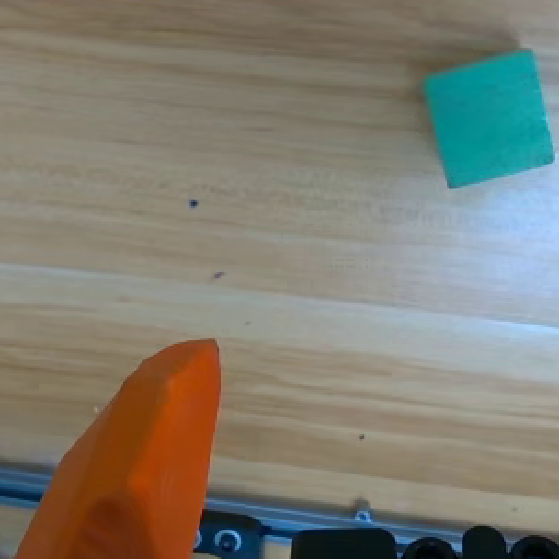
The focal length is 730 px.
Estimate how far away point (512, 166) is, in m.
0.265
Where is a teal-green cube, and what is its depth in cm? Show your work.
Position in the image: (488, 111)
Endpoints: (476, 63), (504, 175)
Size in the image = sqrt((504 - 476)**2 + (175 - 63)**2) = 115 px
Real size ~ 4.1 cm
Depth = focal length * real size / size in the image = 730 * 4.1 / 115 = 26.0 cm
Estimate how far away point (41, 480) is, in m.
0.379
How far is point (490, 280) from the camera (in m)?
0.325
